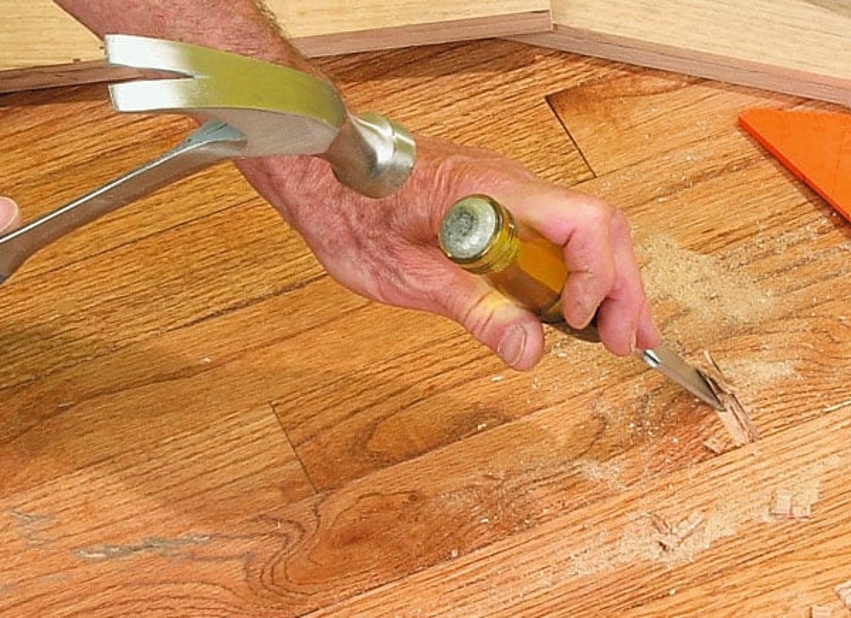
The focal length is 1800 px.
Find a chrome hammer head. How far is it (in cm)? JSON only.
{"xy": [264, 108], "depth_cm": 67.1}
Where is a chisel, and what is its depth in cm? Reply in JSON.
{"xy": [536, 275], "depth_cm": 78.7}
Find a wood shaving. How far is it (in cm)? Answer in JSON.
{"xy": [729, 404], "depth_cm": 95.1}
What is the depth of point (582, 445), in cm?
94.9
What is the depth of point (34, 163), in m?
1.056
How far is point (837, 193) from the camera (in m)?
0.997
